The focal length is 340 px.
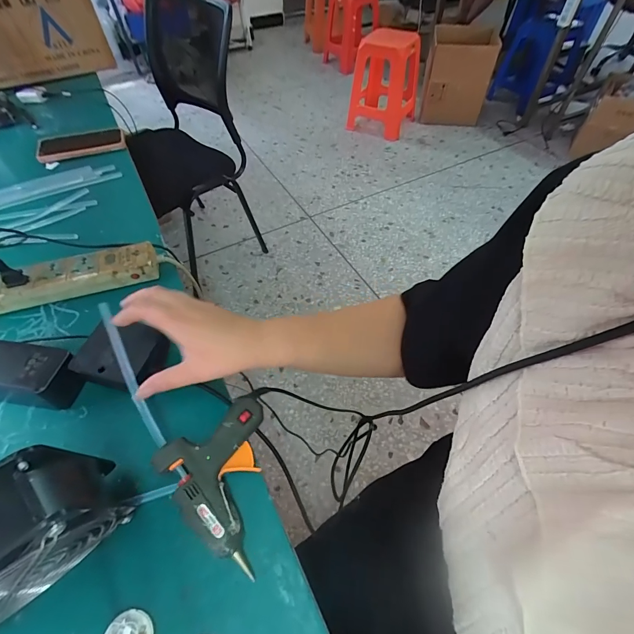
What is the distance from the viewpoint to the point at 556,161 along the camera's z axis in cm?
191.7

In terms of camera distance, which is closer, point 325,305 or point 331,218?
point 325,305

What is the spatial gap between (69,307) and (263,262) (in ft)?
3.50

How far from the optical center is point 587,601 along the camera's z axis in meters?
0.16

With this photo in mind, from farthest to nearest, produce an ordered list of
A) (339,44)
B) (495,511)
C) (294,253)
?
(339,44) > (294,253) > (495,511)

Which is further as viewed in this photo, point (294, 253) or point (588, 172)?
point (294, 253)

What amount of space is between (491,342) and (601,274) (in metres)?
0.08

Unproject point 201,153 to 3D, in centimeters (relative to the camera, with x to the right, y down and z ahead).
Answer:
(-42.5, -60.1, 125.3)

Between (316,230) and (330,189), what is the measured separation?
0.32m

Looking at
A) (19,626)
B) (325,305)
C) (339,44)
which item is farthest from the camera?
(339,44)

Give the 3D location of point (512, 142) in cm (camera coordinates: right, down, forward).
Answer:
(114.0, -101.8, 199.5)

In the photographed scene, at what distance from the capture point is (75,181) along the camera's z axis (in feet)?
2.02

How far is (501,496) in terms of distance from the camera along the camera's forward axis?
8.11 inches

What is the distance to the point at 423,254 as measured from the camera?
1538 mm

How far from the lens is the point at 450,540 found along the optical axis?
0.23m

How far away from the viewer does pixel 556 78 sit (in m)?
2.09

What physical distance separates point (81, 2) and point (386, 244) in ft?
4.02

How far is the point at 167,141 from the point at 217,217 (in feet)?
1.29

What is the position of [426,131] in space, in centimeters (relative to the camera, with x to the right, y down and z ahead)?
(67.8, -114.9, 211.8)

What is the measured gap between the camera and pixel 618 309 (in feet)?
0.55

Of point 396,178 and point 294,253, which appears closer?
point 294,253

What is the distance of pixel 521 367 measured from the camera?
0.22 metres

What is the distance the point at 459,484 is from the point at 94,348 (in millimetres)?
380
